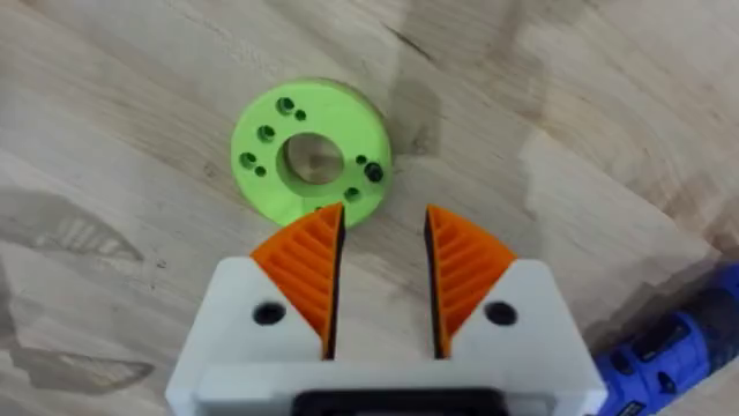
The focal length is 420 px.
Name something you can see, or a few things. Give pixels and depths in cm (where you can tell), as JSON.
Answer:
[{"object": "dark screw", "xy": [372, 173], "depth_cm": 22.9}, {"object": "ring", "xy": [310, 153]}]

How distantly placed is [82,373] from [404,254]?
0.913ft

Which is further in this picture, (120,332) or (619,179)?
(120,332)

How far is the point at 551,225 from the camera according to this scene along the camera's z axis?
0.867 ft

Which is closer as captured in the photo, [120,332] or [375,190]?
[375,190]

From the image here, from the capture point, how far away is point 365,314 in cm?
30.0

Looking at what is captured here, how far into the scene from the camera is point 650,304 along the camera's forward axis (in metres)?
0.29

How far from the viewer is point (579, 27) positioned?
0.705 ft

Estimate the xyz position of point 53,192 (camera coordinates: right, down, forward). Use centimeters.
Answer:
(-20.2, -0.6, 26.6)

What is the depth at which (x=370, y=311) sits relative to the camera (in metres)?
0.30

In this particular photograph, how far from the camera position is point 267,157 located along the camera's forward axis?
0.23 metres

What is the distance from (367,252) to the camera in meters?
0.28

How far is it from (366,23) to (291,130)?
0.220 ft

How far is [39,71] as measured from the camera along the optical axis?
233 millimetres

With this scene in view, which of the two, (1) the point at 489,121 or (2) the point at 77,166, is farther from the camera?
(2) the point at 77,166

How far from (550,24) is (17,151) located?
313 mm

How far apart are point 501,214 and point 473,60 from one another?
95 mm

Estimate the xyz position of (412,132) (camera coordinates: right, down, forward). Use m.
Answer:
(0.022, -0.040, 0.241)
